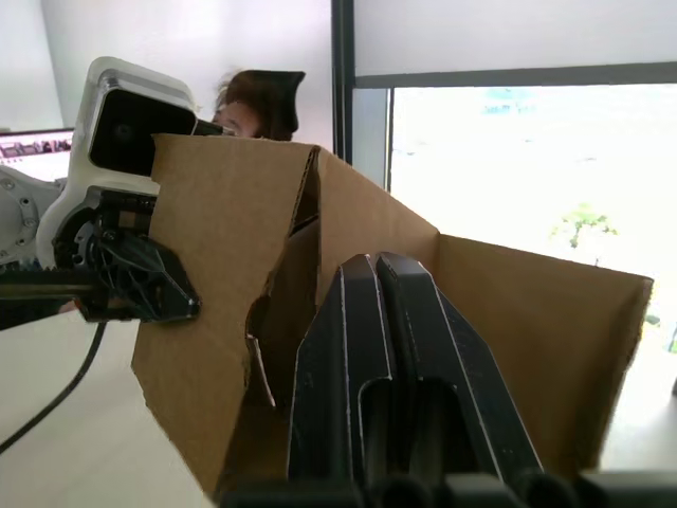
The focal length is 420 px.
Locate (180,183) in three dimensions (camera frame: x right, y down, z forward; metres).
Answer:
(-0.058, -0.026, 0.153)

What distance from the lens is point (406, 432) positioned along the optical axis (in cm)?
6.3

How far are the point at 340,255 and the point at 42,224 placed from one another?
16.6cm

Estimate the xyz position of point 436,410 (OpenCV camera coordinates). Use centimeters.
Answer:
(1.5, 2.3, 6.1)

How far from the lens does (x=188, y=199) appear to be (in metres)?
0.142

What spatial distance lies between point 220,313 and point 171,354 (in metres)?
0.036

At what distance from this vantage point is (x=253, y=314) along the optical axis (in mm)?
106

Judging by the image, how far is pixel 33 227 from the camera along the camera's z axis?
23.7cm

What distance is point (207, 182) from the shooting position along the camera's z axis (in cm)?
13.1

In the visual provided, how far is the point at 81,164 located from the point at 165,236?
0.208ft

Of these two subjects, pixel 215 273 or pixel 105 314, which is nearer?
pixel 215 273

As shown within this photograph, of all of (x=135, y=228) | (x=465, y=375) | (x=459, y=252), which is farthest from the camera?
(x=135, y=228)

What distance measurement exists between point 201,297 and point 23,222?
0.601 feet

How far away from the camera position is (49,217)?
18.9 cm

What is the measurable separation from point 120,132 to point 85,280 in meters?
0.066

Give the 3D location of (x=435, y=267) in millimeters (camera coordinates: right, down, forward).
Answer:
(32, 5, 134)

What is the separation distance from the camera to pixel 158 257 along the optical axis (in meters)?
0.137

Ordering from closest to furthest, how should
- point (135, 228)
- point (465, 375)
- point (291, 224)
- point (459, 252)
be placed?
point (465, 375) → point (291, 224) → point (459, 252) → point (135, 228)

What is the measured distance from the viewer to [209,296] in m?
0.119

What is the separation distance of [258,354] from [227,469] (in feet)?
0.097

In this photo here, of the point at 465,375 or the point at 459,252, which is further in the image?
the point at 459,252

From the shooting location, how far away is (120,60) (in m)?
0.183

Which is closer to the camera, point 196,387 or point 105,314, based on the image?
point 196,387
